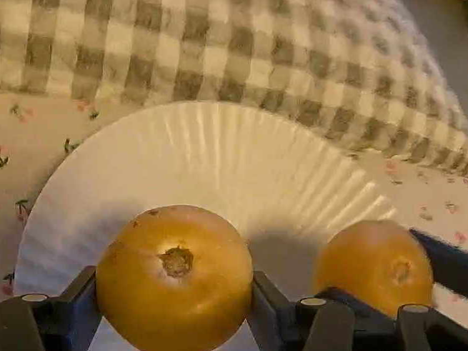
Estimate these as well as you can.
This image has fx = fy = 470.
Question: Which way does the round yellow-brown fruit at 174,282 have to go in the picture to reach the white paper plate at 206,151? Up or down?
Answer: up

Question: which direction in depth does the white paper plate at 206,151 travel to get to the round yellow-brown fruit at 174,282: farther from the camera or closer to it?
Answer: closer

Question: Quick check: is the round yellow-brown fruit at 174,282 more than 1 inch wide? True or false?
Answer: true

